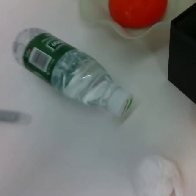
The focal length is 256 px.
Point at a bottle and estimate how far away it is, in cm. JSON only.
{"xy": [77, 77], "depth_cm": 30.8}
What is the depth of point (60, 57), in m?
0.32
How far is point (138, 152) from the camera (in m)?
0.31
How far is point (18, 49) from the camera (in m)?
0.35
